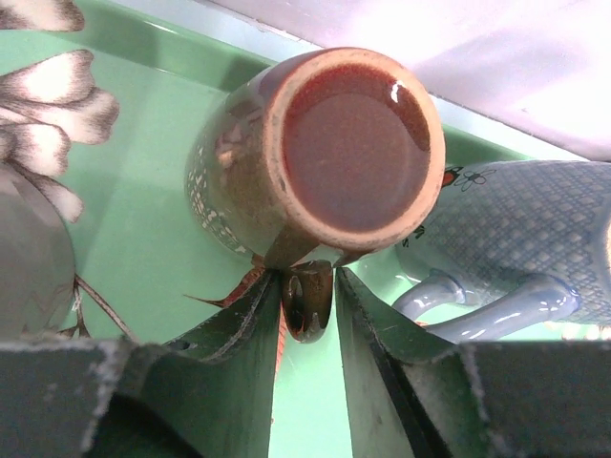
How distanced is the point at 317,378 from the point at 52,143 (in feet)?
0.461

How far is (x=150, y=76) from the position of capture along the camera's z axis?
14.1 centimetres

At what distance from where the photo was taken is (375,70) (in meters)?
0.077

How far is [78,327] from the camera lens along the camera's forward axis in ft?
0.444

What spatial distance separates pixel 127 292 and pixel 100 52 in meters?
0.089

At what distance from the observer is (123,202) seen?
0.139 meters

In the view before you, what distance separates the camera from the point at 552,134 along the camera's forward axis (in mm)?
225

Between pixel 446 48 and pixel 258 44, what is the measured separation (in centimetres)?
8.3

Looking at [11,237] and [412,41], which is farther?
[412,41]

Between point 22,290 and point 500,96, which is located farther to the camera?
point 500,96

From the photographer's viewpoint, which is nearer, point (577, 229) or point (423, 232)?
point (577, 229)

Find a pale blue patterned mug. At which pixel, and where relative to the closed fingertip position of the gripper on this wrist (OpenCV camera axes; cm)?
(535,248), offset (7.2, -1.1, -3.3)

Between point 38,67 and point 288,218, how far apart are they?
4.71 inches

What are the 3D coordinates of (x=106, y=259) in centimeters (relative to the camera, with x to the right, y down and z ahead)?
(-7.6, 1.0, 13.8)

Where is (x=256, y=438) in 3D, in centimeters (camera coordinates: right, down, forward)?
(-1.2, 4.7, 8.5)

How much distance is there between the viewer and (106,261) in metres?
0.138

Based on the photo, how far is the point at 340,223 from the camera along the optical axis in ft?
0.248

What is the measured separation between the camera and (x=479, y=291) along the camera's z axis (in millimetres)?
140
